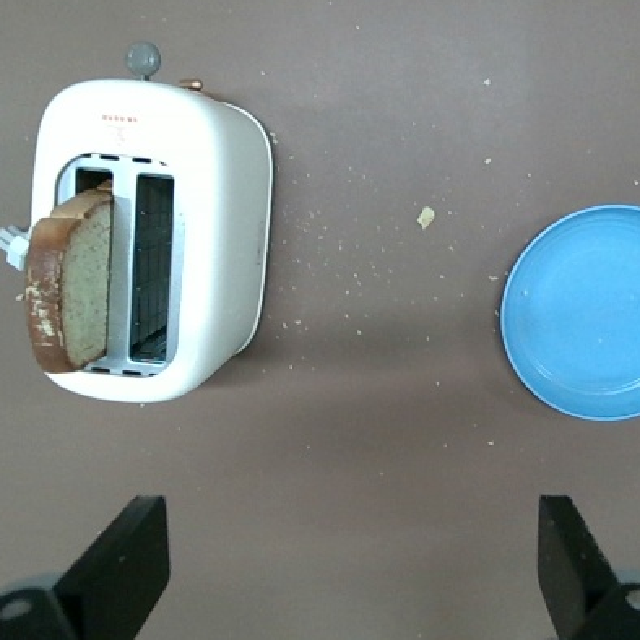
Relative to the jaws, the side-to-side position of the toaster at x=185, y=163 is 127mm left.
In the wrist view, the vertical jog that puts the tool tip in line with the toaster is 111mm up.
The approach depth from the fingertips to the toaster is about 258mm.
